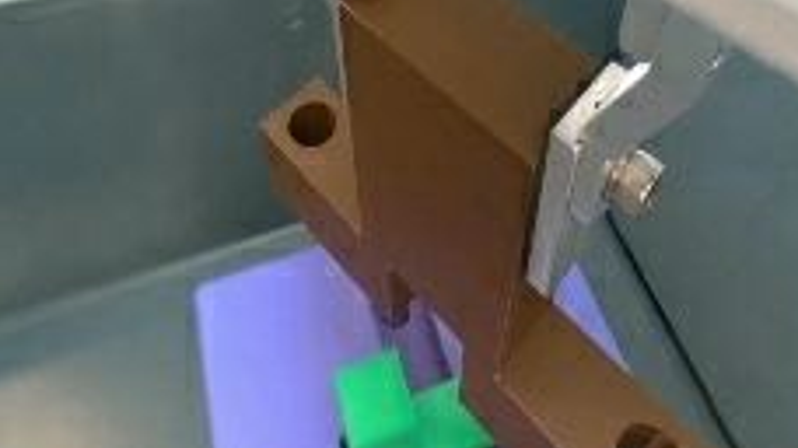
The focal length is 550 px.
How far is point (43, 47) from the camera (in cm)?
30.7
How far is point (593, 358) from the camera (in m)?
0.178
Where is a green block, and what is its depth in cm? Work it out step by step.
Pixel: (372, 397)
Edges: (348, 434), (413, 423)
Span in pixels = √((413 - 348)² + (434 - 423)²) = 66 px
Actual span ≈ 2.9 cm
Distance from the camera = focal length · actual span / span in pixels = 550 · 2.9 / 66 = 24.2 cm
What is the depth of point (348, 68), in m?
0.150
